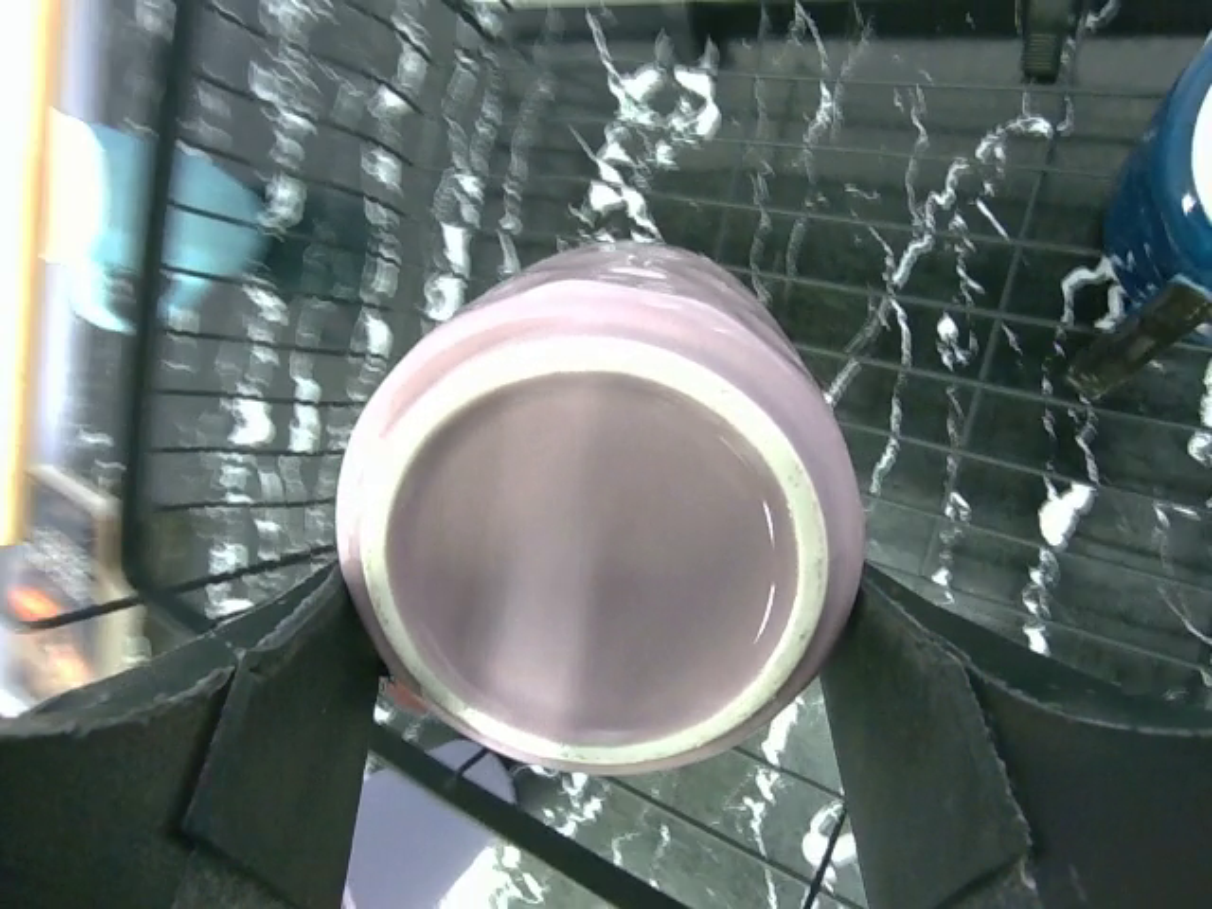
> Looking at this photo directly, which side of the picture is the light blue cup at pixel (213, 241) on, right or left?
left
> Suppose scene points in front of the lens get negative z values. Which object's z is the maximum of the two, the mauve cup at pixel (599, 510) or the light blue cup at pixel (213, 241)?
the mauve cup
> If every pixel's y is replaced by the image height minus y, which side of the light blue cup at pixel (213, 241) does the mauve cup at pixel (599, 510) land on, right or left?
right
